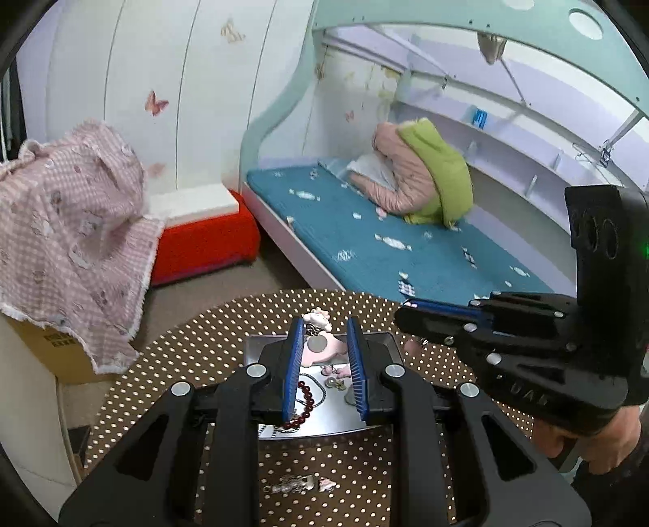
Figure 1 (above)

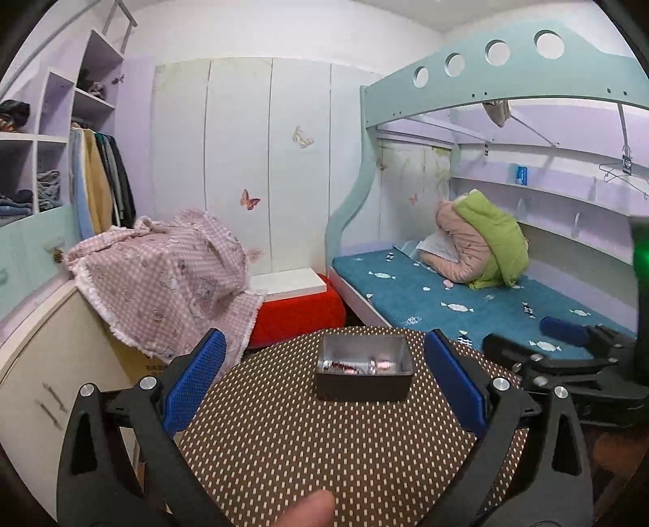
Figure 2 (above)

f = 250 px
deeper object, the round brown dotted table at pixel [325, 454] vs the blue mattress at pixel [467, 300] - the blue mattress
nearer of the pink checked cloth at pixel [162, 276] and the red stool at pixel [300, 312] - the pink checked cloth
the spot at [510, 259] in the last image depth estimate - 44.8 in
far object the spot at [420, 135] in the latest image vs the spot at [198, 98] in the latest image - the spot at [420, 135] in the latest image
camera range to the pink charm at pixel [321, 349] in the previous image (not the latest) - 4.9 in
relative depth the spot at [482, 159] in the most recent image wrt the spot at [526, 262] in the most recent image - 17.3 in
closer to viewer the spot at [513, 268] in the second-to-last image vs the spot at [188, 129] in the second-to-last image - the spot at [188, 129] in the second-to-last image
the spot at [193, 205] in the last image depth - 52.5 in
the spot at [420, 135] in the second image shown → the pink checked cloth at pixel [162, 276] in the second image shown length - 73.6 in
